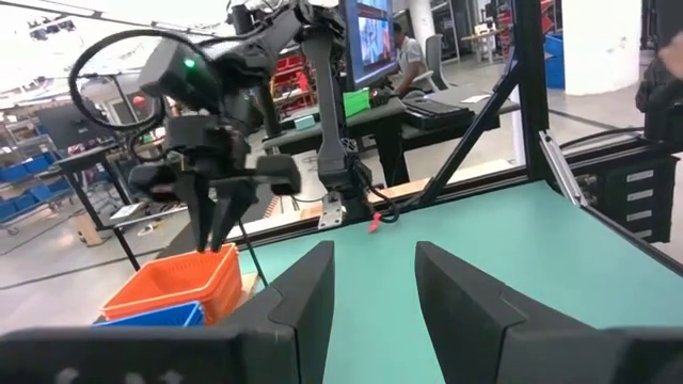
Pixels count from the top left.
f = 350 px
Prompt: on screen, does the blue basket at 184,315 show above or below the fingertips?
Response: below

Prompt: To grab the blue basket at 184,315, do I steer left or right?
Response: left

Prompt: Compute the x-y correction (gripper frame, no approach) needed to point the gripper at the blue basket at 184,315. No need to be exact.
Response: left by 0.20 meters / down by 0.21 meters

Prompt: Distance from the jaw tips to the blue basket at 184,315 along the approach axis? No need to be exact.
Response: 0.23 meters

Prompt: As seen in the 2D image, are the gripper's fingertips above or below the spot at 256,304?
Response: above

